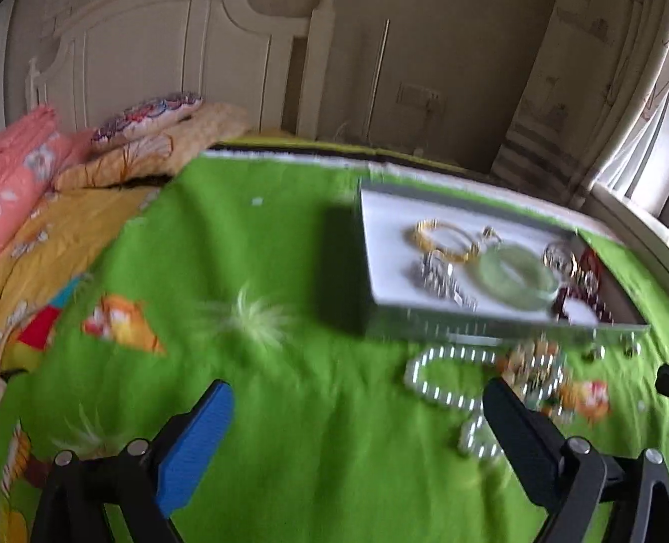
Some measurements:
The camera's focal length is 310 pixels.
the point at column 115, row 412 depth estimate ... 0.117 m
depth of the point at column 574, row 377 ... 0.165 m
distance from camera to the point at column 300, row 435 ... 0.128 m
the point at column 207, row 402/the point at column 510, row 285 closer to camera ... The point at column 207, row 402
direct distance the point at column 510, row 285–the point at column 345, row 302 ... 0.129 m
